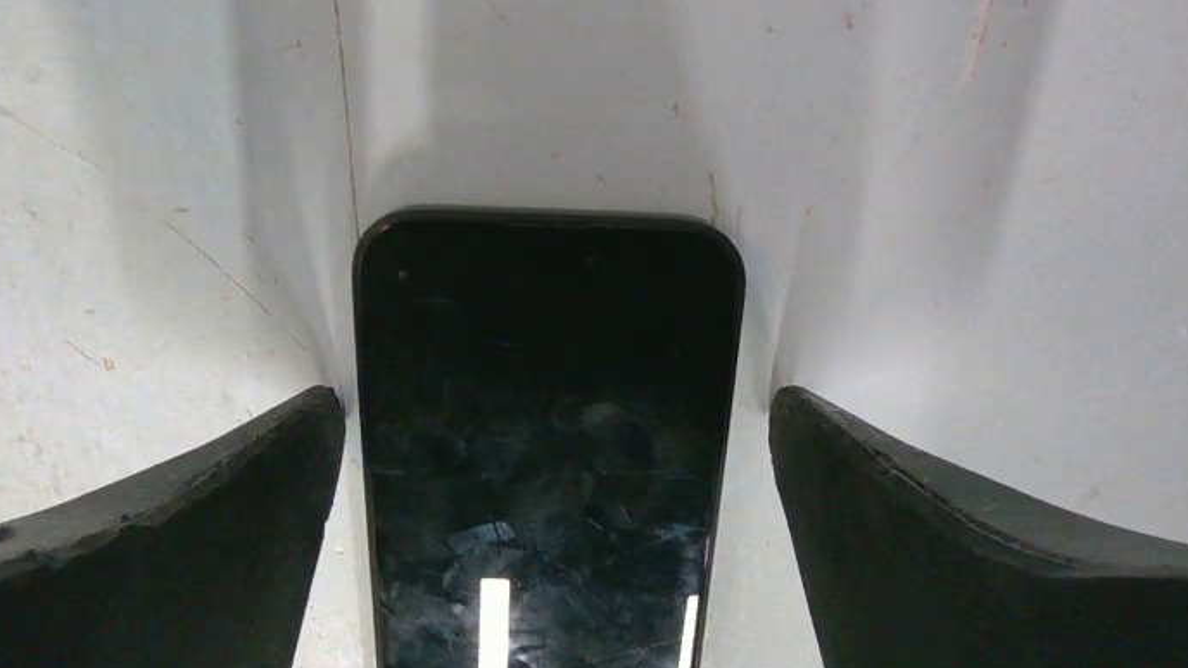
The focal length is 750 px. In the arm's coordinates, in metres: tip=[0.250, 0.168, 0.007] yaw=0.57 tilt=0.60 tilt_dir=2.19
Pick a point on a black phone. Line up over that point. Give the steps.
Black phone: pixel (548, 320)
Going straight down, the gripper lands at: (553, 406)
Error right in the image ≈ -0.001 m
Error up in the image ≈ 0.019 m
Image right, in the arm's axes = (cos(yaw), sin(yaw)) = (cos(0.57), sin(0.57)) = (0.842, 0.540)
Image up, in the arm's axes = (-sin(yaw), cos(yaw)) = (-0.540, 0.842)
Move = error right * image right + error up * image up = -0.001 * (0.842, 0.540) + 0.019 * (-0.540, 0.842) = (-0.011, 0.015) m
New position = tip + move = (0.250, 0.168) + (-0.011, 0.015) = (0.239, 0.183) m
Distance to move = sqrt((-0.011)^2 + 0.015^2) = 0.019 m
Already lined up (within 0.02 m)? 0.019 < 0.02, so yes
